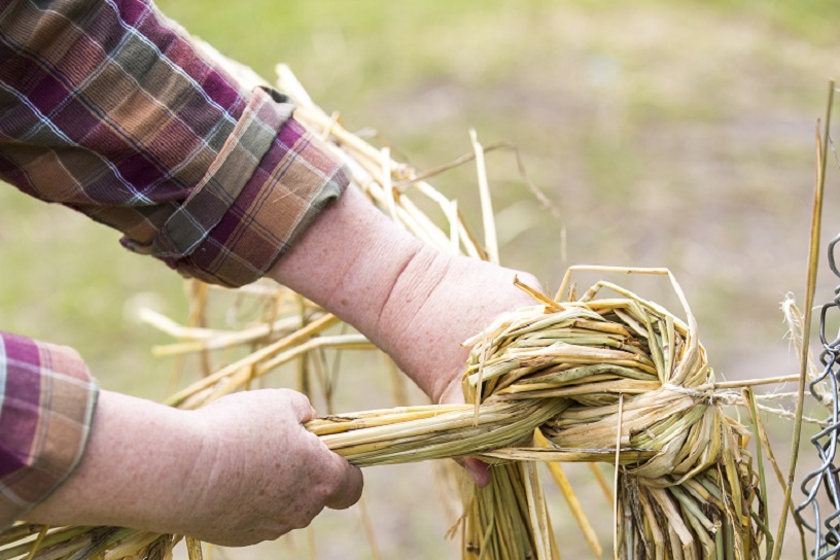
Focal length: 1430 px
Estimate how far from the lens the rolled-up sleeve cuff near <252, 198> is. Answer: It's about 926 mm away.
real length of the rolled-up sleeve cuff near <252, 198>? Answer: 120 mm or so.
